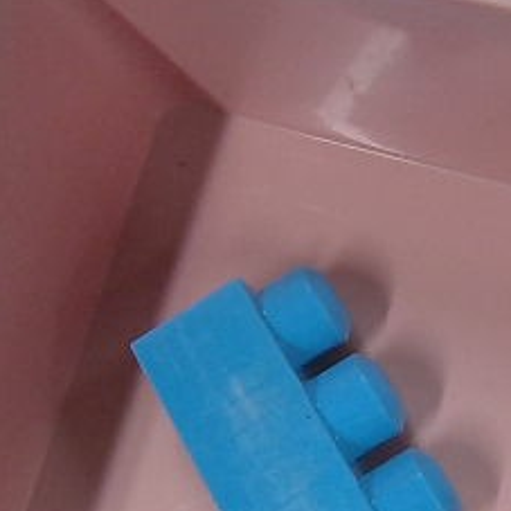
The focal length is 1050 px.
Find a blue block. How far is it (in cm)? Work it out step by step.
Position in the image: (278, 433)
Edge pixels: (210, 488), (388, 382)
Size in pixels = √((388 - 210)² + (488 - 382)²) = 207 px
Physical size ≈ 5.7 cm
Depth = focal length · physical size / size in pixels = 1050 · 5.7 / 207 = 28.9 cm
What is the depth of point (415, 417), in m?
0.318
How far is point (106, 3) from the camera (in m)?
0.288
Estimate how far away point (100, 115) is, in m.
0.316
